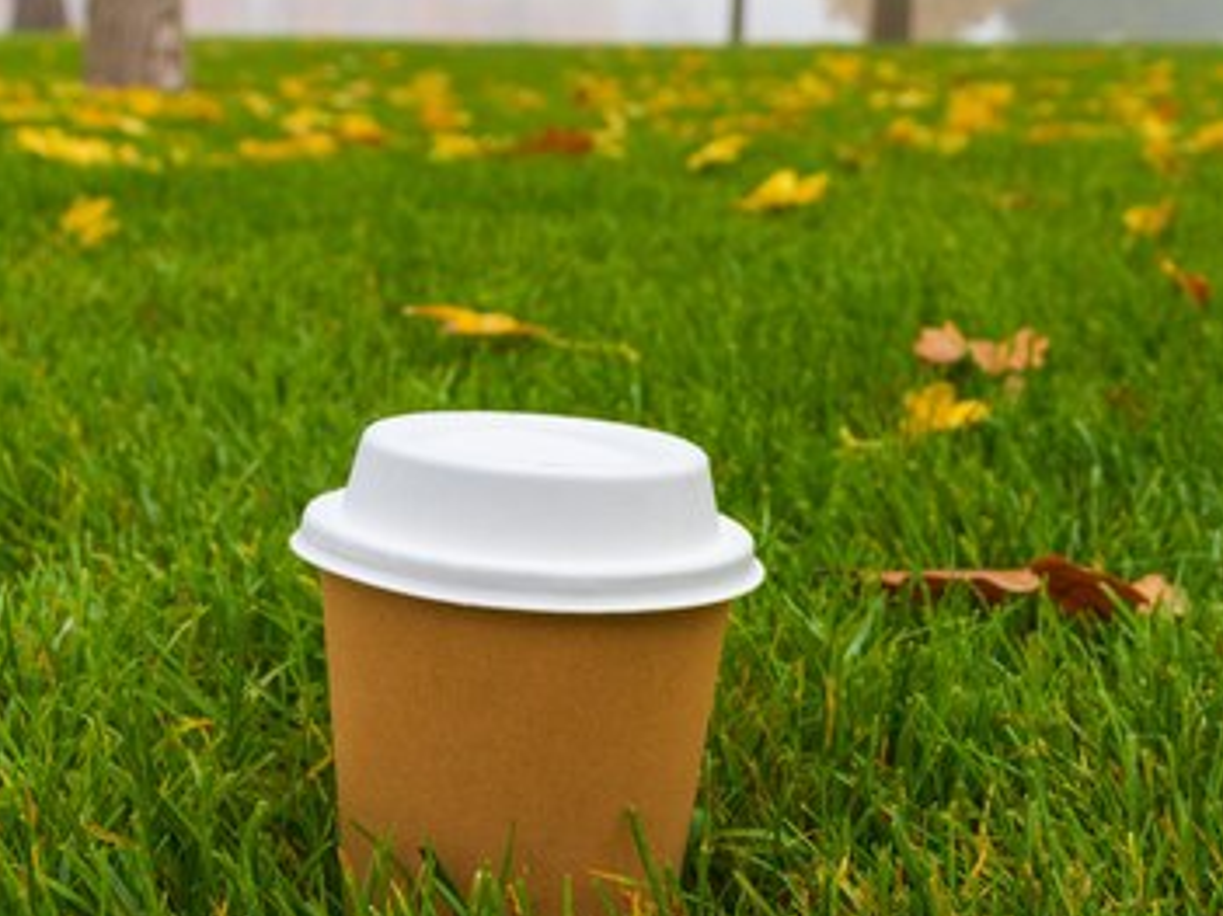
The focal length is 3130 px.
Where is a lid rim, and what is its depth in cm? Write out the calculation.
Position in the image: (531, 579)
Edge pixels: (294, 552), (757, 586)
Apparent size = sqrt((757 - 294)**2 + (586 - 552)**2) = 464 px
Actual size ~ 8.8 cm
Distance = focal length * actual size / apparent size = 3130 * 8.8 / 464 = 59.4 cm
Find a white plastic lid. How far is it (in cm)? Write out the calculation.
Position in the image: (531, 517)
Edge pixels: (311, 503), (750, 538)
Apparent size = sqrt((750 - 311)**2 + (538 - 503)**2) = 440 px
Actual size ~ 8.4 cm
Distance = focal length * actual size / apparent size = 3130 * 8.4 / 440 = 59.8 cm
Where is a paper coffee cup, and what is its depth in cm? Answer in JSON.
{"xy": [524, 653], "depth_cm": 60.5}
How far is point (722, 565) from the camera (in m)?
0.607
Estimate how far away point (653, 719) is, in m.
0.629
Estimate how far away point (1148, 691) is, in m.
0.774
